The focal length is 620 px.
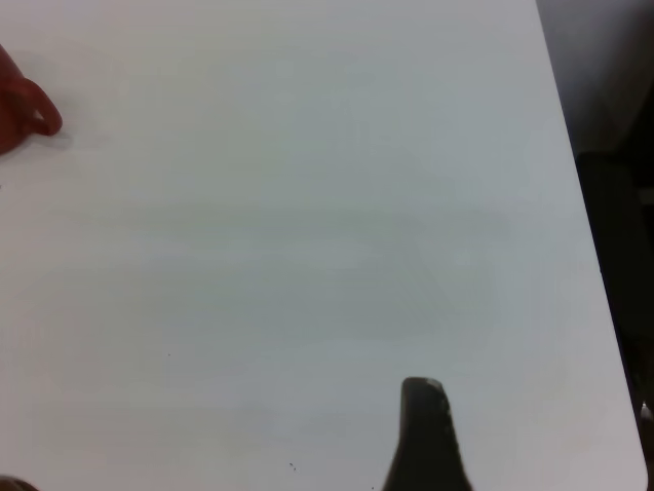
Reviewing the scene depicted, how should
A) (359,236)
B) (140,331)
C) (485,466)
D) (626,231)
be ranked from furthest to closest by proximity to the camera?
(626,231) > (359,236) > (140,331) > (485,466)

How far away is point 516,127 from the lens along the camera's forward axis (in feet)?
1.95

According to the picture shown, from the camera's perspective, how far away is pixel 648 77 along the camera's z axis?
3.806ft

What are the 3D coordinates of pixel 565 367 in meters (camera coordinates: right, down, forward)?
(0.181, 0.093, 0.481)

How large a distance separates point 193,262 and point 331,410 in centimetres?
16.7

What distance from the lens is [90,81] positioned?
0.61 metres

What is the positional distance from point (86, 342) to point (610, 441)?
39.5cm

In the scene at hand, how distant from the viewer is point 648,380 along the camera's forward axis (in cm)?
88.9

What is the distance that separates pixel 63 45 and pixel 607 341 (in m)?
0.57

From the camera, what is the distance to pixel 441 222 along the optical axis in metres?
0.54

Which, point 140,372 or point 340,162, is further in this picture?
point 340,162

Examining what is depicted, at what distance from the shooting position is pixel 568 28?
106.4cm

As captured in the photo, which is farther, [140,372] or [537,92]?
[537,92]

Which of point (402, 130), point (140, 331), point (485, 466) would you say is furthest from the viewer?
point (402, 130)

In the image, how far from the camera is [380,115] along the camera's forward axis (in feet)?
1.96

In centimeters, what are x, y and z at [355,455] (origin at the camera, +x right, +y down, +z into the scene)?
(2.0, 15.0, 44.6)

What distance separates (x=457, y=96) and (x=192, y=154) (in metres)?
0.26

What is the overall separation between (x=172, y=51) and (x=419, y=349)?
0.39 m

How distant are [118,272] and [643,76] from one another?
1.04 metres

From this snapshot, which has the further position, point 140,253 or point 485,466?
point 140,253

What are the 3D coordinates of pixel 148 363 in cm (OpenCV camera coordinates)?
(-13.6, 9.0, 47.6)

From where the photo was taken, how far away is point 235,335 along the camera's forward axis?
1.600ft

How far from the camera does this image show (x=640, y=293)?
967 mm
